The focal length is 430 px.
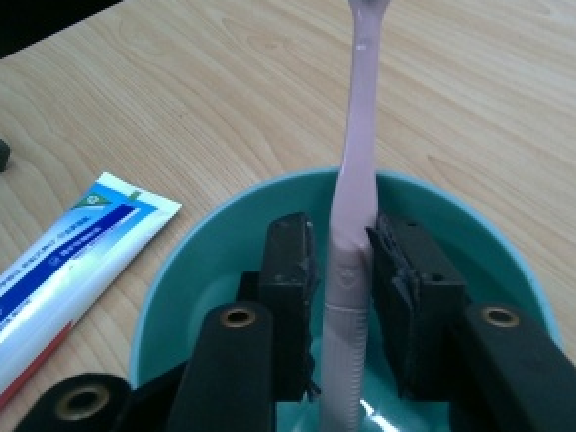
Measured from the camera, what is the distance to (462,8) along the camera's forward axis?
321 millimetres

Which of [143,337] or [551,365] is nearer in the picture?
[551,365]

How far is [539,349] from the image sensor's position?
59mm

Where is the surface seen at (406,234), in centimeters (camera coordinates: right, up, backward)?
(2.4, -0.4, -8.6)

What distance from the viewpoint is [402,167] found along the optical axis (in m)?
0.24

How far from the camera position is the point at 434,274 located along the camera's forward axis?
2.88 inches

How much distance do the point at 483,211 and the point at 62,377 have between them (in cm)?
21.6

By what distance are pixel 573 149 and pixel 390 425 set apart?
0.586 ft

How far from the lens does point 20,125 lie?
1.020ft

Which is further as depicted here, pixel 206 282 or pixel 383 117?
pixel 383 117

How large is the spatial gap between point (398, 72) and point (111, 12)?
0.871 feet

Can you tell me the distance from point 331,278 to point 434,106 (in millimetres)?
204

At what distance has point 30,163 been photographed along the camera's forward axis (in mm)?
285

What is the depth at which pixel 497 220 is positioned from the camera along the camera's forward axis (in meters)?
0.21

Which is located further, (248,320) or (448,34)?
(448,34)

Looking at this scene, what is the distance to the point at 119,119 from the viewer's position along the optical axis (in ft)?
0.98

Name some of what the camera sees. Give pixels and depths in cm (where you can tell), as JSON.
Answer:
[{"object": "teal cup", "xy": [183, 284], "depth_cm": 10.8}, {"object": "pink toothbrush", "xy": [359, 133]}]

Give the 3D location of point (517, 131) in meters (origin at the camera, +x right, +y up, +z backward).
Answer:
(0.132, 0.048, -0.242)
